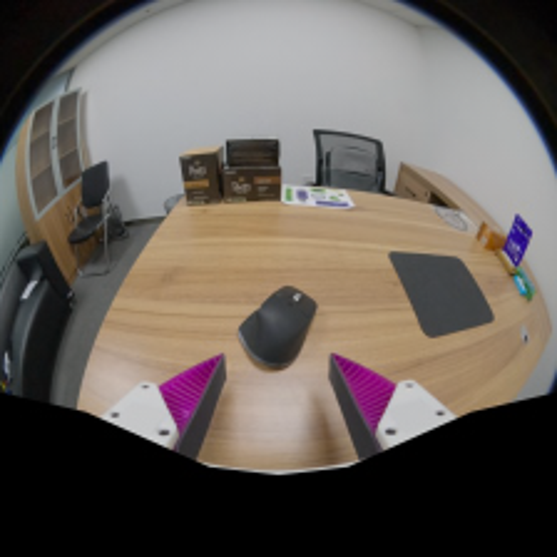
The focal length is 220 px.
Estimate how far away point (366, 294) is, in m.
0.331
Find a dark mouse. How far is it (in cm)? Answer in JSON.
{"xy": [274, 334], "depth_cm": 23.7}
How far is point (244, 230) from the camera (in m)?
0.451
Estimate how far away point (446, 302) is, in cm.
31.5
